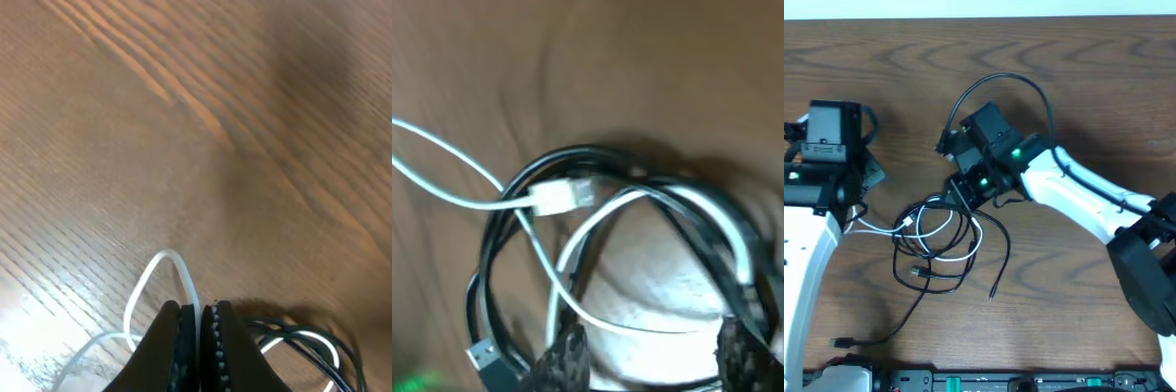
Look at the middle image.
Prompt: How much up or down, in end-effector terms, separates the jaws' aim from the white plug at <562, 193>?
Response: Moving 9 mm up aligns it.

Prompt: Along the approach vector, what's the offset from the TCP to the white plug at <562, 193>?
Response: That'd be 89 mm.

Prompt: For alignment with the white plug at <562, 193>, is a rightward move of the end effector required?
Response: no

